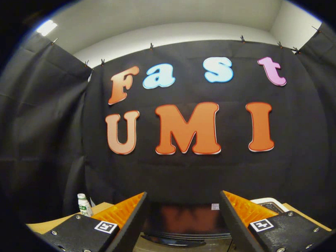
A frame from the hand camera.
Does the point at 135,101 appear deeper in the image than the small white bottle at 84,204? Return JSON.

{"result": true}

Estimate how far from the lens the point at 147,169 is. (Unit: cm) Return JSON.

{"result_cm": 70.1}

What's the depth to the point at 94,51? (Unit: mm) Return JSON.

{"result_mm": 1461}

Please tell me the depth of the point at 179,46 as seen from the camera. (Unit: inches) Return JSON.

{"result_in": 33.6}

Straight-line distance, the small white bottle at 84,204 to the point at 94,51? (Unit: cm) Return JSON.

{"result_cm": 205.8}

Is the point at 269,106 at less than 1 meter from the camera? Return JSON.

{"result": true}

